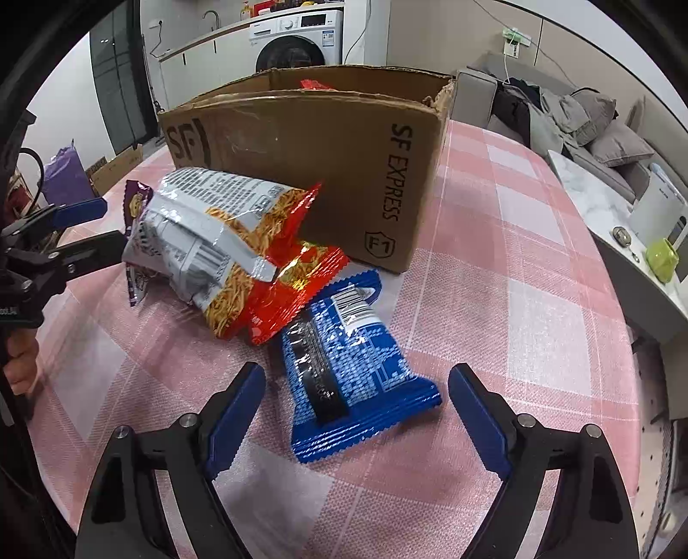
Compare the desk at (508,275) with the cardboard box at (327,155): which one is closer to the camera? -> The cardboard box.
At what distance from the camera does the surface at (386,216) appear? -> 12.3 cm.
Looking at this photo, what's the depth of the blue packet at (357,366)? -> 9.5 cm.
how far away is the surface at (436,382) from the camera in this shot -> 11.9 cm.
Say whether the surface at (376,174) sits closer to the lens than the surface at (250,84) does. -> Yep.
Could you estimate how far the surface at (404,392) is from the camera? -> 9.5 cm.
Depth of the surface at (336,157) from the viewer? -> 10.6 cm.
